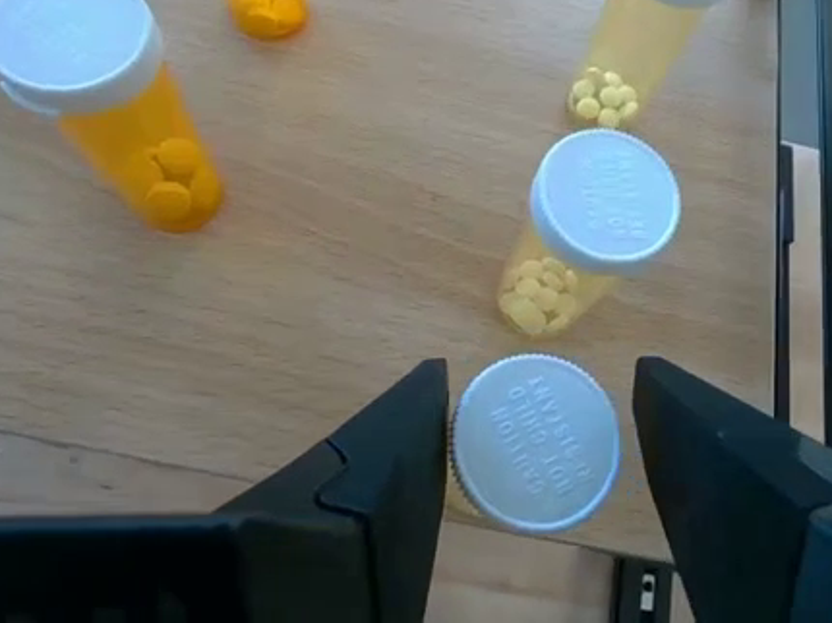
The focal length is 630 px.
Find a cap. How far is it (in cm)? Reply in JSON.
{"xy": [606, 204], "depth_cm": 11.0}
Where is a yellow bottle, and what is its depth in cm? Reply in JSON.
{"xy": [68, 26], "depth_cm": 10.6}
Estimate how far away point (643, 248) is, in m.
0.108
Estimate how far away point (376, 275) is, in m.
0.163
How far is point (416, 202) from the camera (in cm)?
17.2
